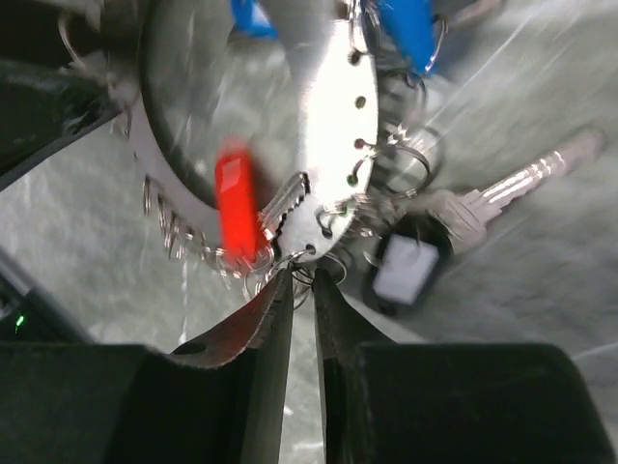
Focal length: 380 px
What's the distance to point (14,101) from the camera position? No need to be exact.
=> 11 centimeters
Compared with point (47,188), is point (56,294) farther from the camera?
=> yep
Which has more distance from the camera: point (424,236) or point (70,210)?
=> point (70,210)
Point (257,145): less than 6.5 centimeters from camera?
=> nope
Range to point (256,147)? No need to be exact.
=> 15 centimeters
